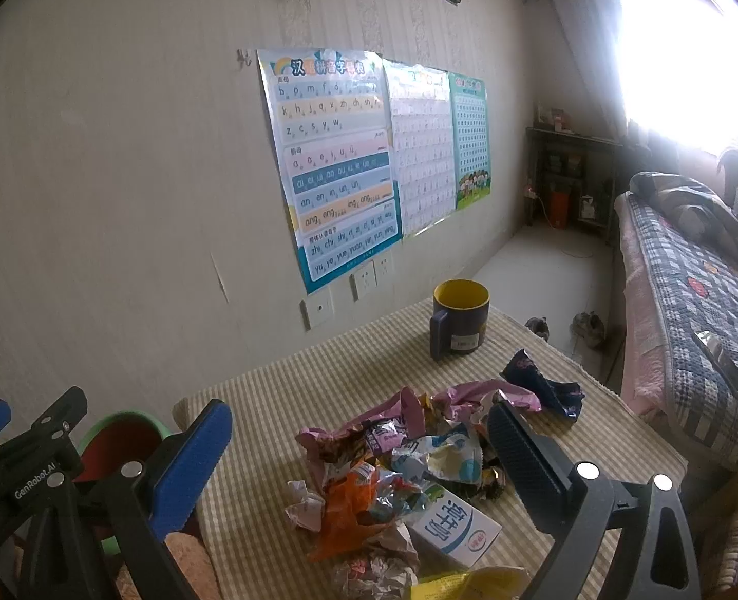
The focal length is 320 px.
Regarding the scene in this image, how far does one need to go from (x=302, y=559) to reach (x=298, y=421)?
18.7 centimetres

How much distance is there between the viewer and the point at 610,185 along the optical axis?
1.648 m

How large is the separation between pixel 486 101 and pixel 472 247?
2.433 ft

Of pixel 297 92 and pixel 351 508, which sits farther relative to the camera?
pixel 297 92

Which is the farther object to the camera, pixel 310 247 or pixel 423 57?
pixel 423 57

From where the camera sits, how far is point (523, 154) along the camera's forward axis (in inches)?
71.40

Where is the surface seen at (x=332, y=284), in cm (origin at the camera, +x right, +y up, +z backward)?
(-9.6, 4.0, -83.0)

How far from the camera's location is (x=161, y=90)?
1.182 feet

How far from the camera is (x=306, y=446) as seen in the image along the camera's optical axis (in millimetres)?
308

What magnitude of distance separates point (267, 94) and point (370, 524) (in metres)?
0.707

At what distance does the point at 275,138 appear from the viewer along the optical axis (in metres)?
0.571

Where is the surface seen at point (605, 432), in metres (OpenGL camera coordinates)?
(0.311, -0.166, -0.298)

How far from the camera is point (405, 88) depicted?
2.652 ft

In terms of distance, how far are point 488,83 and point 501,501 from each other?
5.425 feet

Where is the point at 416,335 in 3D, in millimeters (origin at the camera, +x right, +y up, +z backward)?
(78, -58, -513)

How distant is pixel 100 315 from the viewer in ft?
1.310

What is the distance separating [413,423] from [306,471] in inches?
5.38

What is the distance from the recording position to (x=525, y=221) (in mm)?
2103

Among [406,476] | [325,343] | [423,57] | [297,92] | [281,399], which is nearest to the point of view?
[406,476]

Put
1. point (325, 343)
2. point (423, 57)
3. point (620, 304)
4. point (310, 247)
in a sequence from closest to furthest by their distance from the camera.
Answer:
1. point (325, 343)
2. point (310, 247)
3. point (423, 57)
4. point (620, 304)

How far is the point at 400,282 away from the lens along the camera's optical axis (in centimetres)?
107.4

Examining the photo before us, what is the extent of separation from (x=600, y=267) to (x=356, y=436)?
187.6 centimetres
